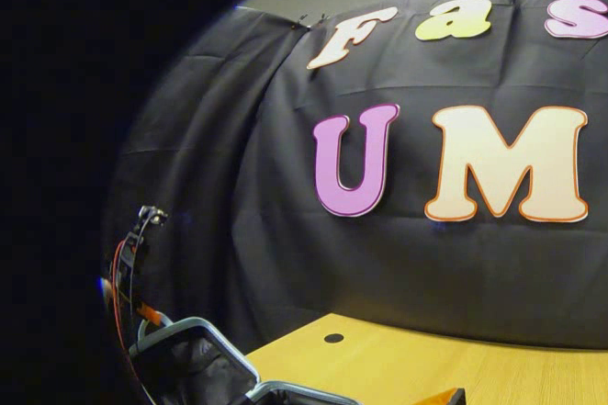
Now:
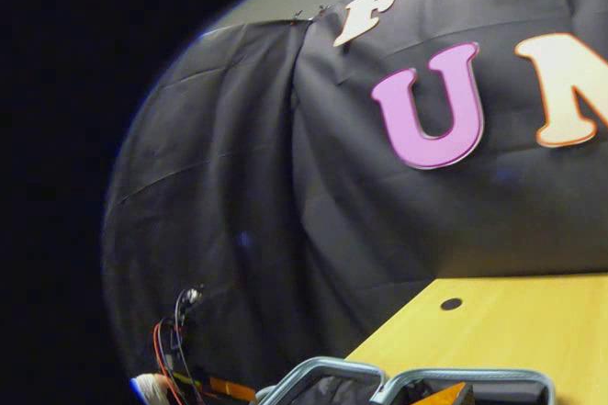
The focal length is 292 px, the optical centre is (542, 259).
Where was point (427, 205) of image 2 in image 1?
[331, 247]
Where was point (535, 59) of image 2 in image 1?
[446, 130]
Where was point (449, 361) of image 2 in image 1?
[314, 382]
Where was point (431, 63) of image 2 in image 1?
[361, 117]
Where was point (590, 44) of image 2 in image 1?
[498, 121]
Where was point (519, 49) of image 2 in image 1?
[436, 117]
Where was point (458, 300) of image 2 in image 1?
[340, 336]
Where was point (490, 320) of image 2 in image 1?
[360, 359]
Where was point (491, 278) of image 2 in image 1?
[372, 324]
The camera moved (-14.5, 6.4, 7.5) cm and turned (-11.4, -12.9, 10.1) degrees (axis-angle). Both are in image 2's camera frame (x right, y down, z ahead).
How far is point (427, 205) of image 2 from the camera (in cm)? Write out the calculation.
In image 1: (331, 247)
Lens distortion: too large to triangulate
Depth ≈ 67.5 cm
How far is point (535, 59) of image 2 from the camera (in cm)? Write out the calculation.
In image 1: (446, 130)
Lens distortion: too large to triangulate
Depth ≈ 48.5 cm
